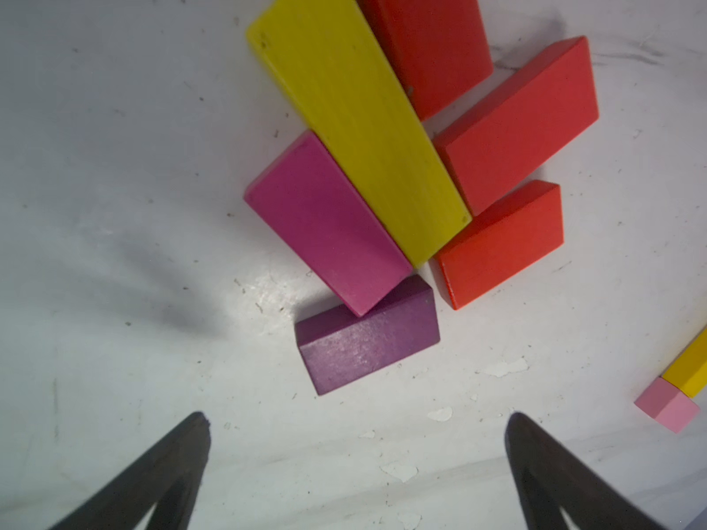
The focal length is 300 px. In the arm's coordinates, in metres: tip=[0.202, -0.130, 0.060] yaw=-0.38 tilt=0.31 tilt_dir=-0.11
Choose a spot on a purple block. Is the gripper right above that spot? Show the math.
Purple block: pixel (348, 346)
Where the gripper would land: (338, 363)
Error right in the picture ≈ 0.005 m
Error up in the picture ≈ 0.006 m
Picture right, in the arm's axes = (cos(yaw), sin(yaw)) = (cos(-0.38), sin(-0.38)) = (0.929, -0.371)
Picture up, in the arm's axes = (-sin(yaw), cos(yaw)) = (0.371, 0.929)
Move = error right × picture right + error up × picture up = 0.005 × (0.929, -0.371) + 0.006 × (0.371, 0.929) = (0.007, 0.004) m
New position = tip + move = (0.202, -0.130) + (0.007, 0.004) = (0.209, -0.126) m
Length of the move = √(0.007² + 0.004²) = 0.008 m
Lined up (within 0.02 m)? 0.008 < 0.02, so yes
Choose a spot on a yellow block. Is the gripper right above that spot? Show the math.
Yellow block: pixel (316, 45)
Where the gripper would land: (338, 363)
Error right in the picture ≈ -0.003 m
Error up in the picture ≈ 0.102 m
Picture right, in the arm's axes = (cos(yaw), sin(yaw)) = (cos(-0.38), sin(-0.38)) = (0.929, -0.371)
Picture up, in the arm's axes = (-sin(yaw), cos(yaw)) = (0.371, 0.929)
Move = error right × picture right + error up × picture up = -0.003 × (0.929, -0.371) + 0.102 × (0.371, 0.929) = (0.035, 0.096) m
New position = tip + move = (0.202, -0.130) + (0.035, 0.096) = (0.237, -0.034) m
Length of the move = √(0.035² + 0.096²) = 0.102 m
Lined up (within 0.02 m)? 0.102 ≥ 0.02, so no
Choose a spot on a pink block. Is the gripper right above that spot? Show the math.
Pink block: pixel (304, 197)
Where the gripper would land: (338, 363)
Error right in the picture ≈ -0.009 m
Error up in the picture ≈ 0.064 m
Picture right, in the arm's axes = (cos(yaw), sin(yaw)) = (cos(-0.38), sin(-0.38)) = (0.929, -0.371)
Picture up, in the arm's axes = (-sin(yaw), cos(yaw)) = (0.371, 0.929)
Move = error right × picture right + error up × picture up = -0.009 × (0.929, -0.371) + 0.064 × (0.371, 0.929) = (0.015, 0.063) m
New position = tip + move = (0.202, -0.130) + (0.015, 0.063) = (0.217, -0.067) m
Length of the move = √(0.015² + 0.063²) = 0.065 m
Lined up (within 0.02 m)? 0.065 ≥ 0.02, so no
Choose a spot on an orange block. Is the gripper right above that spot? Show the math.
Orange block: pixel (516, 232)
Where the gripper would land: (338, 363)
Error right in the picture ≈ 0.077 m
Error up in the picture ≈ 0.045 m
Picture right, in the arm's axes = (cos(yaw), sin(yaw)) = (cos(-0.38), sin(-0.38)) = (0.929, -0.371)
Picture up, in the arm's axes = (-sin(yaw), cos(yaw)) = (0.371, 0.929)
Move = error right × picture right + error up × picture up = 0.077 × (0.929, -0.371) + 0.045 × (0.371, 0.929) = (0.088, 0.013) m
New position = tip + move = (0.202, -0.130) + (0.088, 0.013) = (0.290, -0.117) m
Length of the move = √(0.088² + 0.013²) = 0.089 m
Lined up (within 0.02 m)? 0.089 ≥ 0.02, so no
